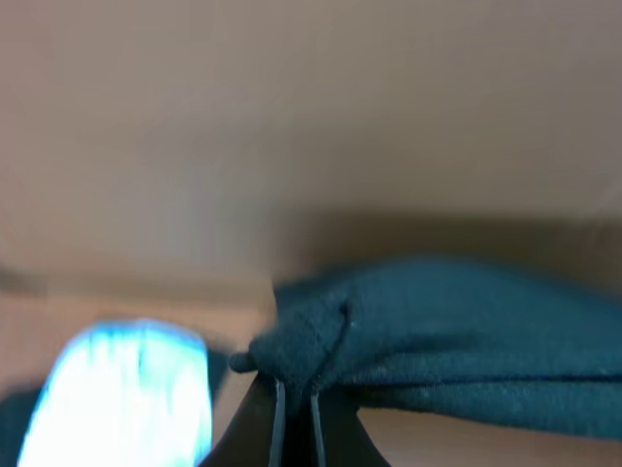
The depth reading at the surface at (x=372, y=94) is 11.4 inches.
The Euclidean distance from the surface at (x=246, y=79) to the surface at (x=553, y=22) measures 7.4 inches.
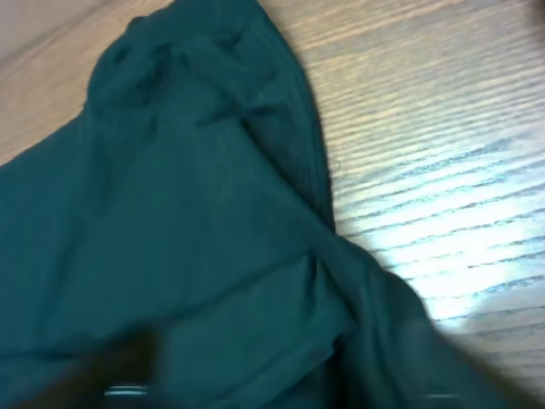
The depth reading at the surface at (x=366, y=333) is 6.9 inches.
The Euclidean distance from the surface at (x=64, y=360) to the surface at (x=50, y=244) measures 3.9 inches.
